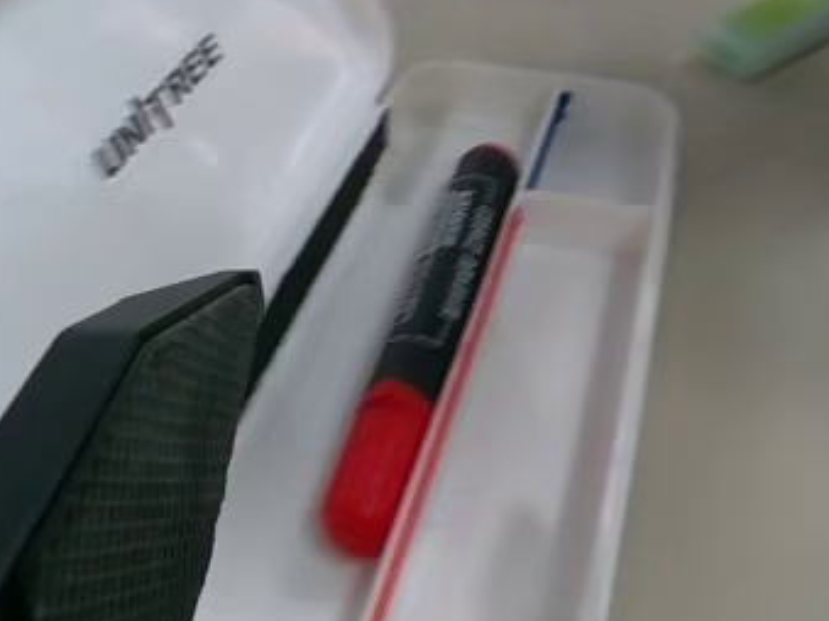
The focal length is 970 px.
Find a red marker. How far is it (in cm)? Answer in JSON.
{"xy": [421, 343], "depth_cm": 23.1}
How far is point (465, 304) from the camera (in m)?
0.243
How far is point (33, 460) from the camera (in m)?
0.063
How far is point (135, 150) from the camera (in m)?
0.208
